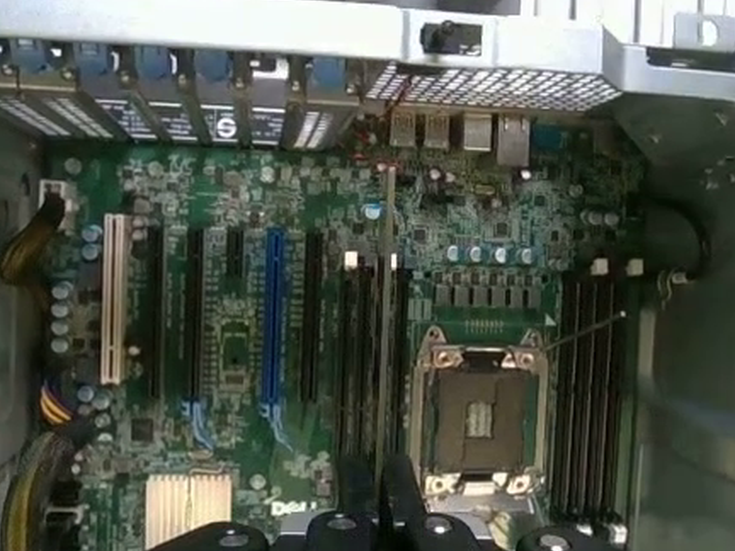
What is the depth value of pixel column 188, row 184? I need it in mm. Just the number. 346
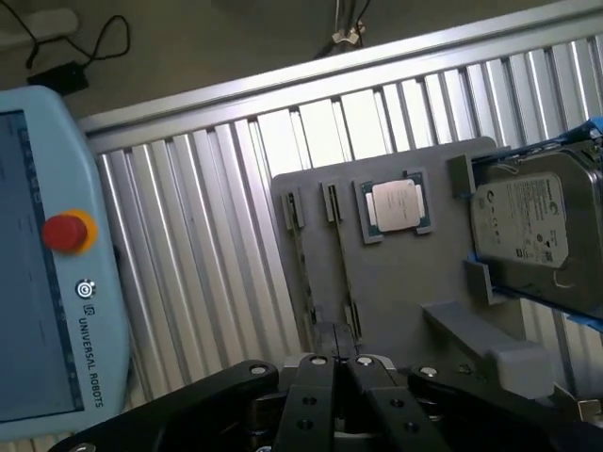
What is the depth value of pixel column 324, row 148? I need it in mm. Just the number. 348
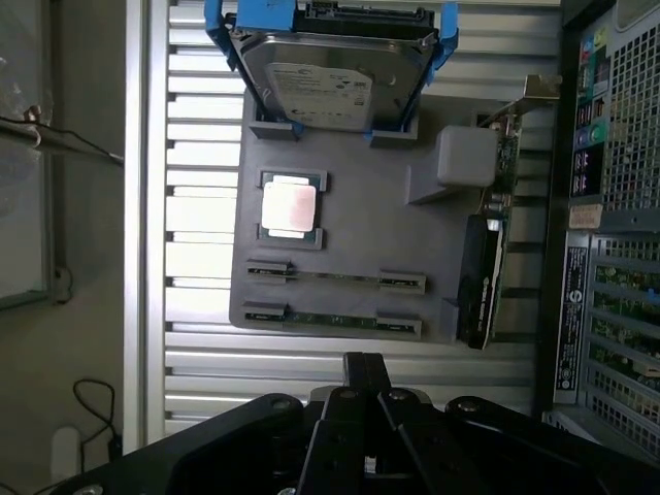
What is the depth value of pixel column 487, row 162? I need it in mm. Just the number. 200
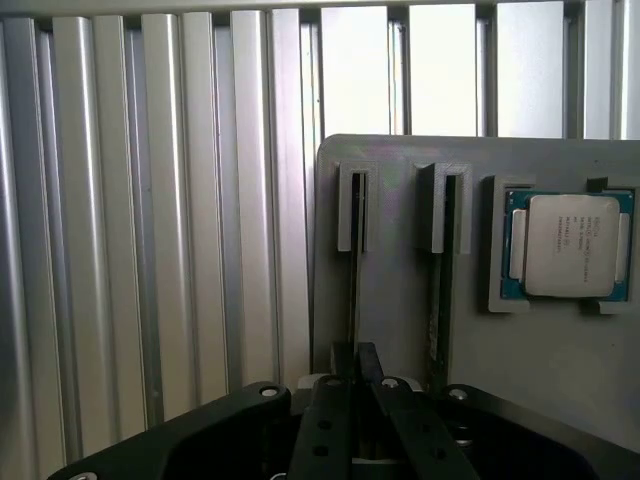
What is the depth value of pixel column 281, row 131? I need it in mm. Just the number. 184
